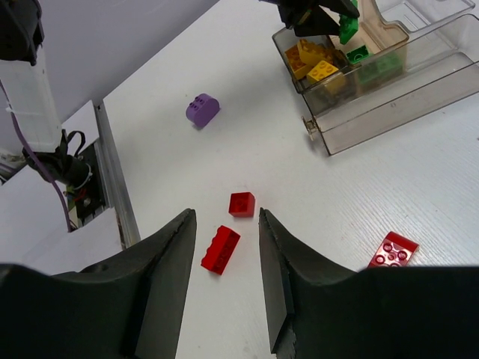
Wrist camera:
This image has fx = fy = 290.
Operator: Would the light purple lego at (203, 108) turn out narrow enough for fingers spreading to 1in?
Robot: No
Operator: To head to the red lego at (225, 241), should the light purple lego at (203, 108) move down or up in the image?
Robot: Down
